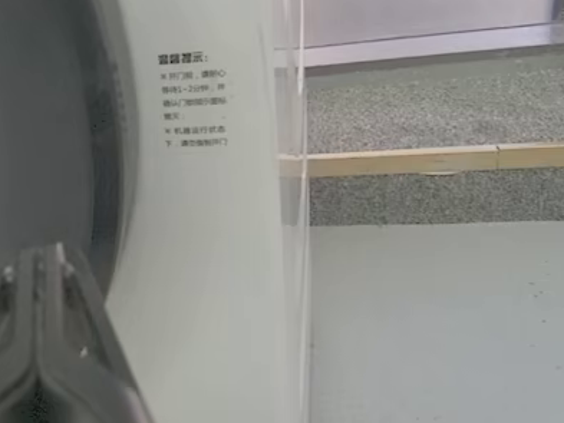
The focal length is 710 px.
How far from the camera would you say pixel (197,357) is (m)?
The depth is 0.409 m.
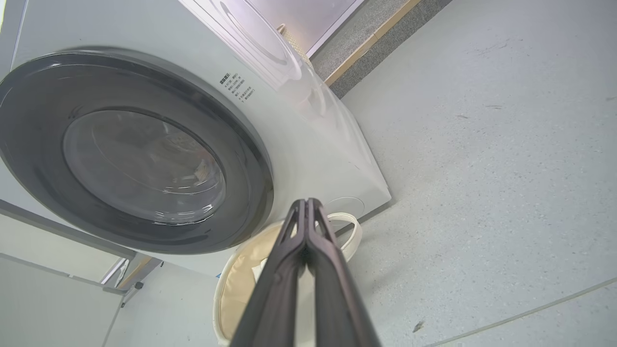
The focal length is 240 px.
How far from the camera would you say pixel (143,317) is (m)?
The depth is 1.441 m.
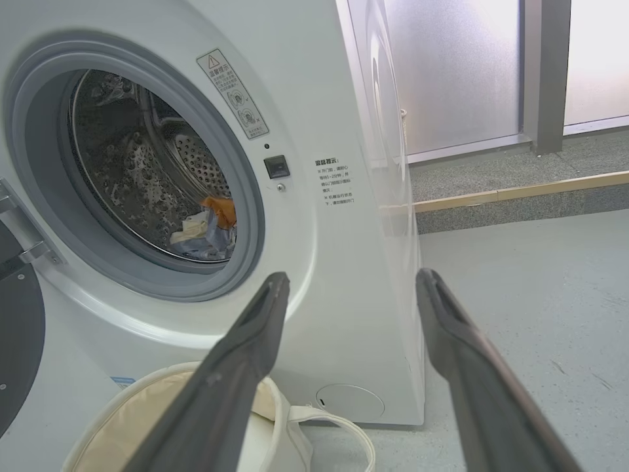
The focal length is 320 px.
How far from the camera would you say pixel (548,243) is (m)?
The depth is 0.806 m.
